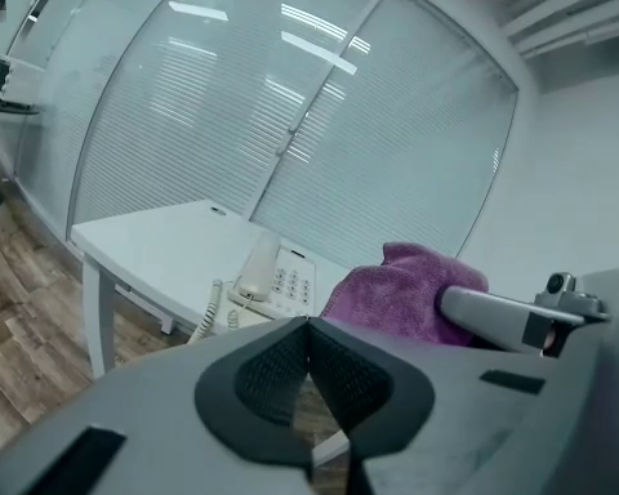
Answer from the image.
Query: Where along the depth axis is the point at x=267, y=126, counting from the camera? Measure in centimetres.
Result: The depth is 70.9 centimetres.
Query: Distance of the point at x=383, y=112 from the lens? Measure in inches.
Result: 28.3 inches or so.
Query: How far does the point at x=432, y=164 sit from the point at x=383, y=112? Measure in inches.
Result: Straight line: 13.7 inches.
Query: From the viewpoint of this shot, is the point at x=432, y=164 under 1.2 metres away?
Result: Yes
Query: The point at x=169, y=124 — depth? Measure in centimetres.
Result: Estimated at 66.5 centimetres.
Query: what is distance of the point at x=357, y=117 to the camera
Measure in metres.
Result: About 0.725 metres from the camera.
